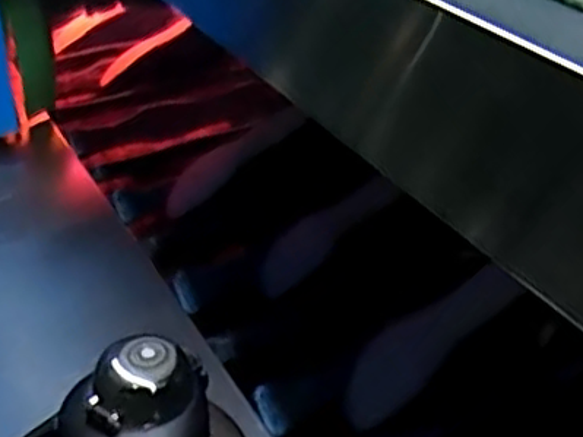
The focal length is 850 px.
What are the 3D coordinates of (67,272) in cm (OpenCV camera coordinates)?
(-21.6, 5.2, 82.4)

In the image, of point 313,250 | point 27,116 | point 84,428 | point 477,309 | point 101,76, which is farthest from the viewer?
point 101,76

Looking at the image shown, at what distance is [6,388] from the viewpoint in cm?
73.0

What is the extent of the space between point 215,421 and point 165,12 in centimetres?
87.8

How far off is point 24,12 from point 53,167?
0.21 metres

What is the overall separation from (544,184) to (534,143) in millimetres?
26

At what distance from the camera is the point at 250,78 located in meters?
1.19

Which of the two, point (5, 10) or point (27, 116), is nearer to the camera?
point (5, 10)

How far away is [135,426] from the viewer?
42.9cm

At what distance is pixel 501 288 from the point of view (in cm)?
75.6

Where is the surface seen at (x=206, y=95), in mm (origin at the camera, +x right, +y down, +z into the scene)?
(-119, -173, 1182)

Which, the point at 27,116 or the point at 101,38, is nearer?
the point at 27,116

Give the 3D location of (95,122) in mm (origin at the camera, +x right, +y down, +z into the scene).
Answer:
(-270, -133, 1158)

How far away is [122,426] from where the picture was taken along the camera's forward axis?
1.396ft

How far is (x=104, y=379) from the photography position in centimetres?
43.6

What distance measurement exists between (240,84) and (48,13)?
1.060 ft

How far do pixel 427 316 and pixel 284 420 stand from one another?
0.16 metres

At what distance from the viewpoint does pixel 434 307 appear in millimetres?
783

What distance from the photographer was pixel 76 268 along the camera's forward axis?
2.723 ft

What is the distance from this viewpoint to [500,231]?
1.690 ft

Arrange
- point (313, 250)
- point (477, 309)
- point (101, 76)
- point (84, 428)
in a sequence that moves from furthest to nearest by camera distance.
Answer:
point (101, 76) → point (313, 250) → point (477, 309) → point (84, 428)

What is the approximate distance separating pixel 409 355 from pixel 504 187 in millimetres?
277

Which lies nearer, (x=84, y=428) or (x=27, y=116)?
(x=84, y=428)
